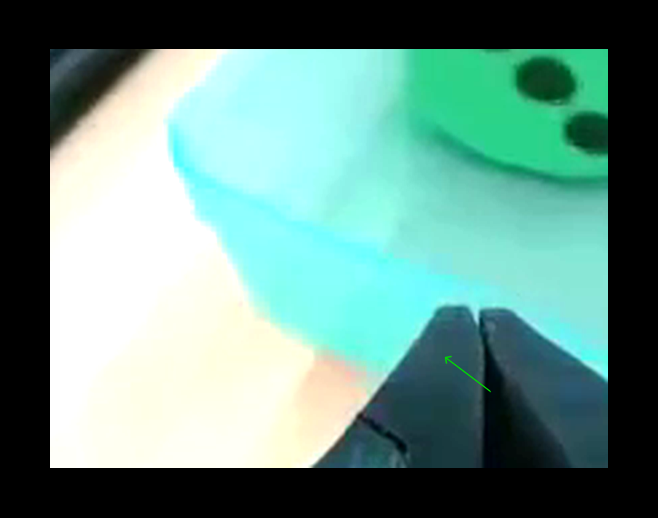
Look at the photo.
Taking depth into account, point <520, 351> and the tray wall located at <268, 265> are 12.9 cm apart.
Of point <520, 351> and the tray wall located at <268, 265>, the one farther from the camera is the tray wall located at <268, 265>.
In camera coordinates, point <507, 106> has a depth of 23.7 cm.
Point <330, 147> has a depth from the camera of 26.4 cm.
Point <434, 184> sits 25.8 cm from the camera.
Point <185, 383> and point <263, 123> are 7.0 cm apart.
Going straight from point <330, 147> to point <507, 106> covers 5.6 cm.
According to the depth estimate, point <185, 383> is 22.9 cm from the camera.
